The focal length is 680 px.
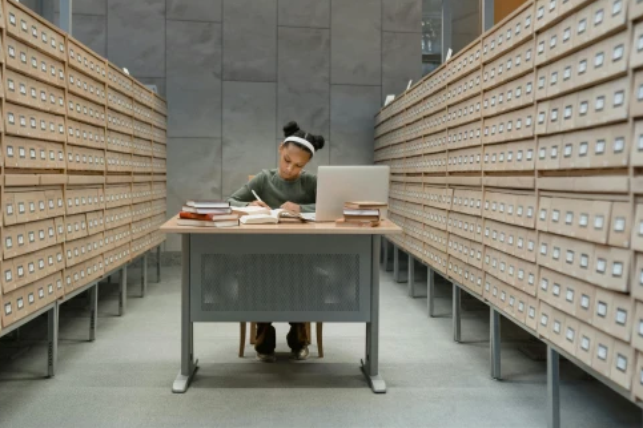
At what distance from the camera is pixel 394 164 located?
7269mm

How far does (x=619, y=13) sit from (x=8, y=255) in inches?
106

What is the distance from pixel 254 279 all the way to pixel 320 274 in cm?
36

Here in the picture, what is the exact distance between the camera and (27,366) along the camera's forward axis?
13.3 ft

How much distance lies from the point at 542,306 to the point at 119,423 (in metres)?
1.95

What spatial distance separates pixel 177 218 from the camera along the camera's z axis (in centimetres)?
386

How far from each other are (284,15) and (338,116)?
1471 millimetres

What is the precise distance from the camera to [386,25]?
8.77m

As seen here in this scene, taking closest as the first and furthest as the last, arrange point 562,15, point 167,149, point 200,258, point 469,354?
point 562,15 → point 200,258 → point 469,354 → point 167,149

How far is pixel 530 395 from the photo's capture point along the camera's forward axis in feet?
11.7

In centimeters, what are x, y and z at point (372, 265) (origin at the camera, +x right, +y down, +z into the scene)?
(28, 28, 377)

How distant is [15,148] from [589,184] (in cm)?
251

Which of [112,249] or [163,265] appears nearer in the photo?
[112,249]

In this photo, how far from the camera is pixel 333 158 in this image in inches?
345

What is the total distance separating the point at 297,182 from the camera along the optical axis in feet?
15.1

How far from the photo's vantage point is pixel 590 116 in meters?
2.43

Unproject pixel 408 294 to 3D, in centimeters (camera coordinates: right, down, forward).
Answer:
(85, 79, 677)

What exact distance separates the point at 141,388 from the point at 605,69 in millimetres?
2726

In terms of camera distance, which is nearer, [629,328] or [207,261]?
[629,328]

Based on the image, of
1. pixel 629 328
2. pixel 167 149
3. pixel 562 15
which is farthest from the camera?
pixel 167 149

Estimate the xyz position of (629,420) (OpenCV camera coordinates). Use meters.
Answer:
(1.40, 0.94, 3.19)

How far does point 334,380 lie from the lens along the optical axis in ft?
12.5

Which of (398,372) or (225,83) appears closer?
(398,372)
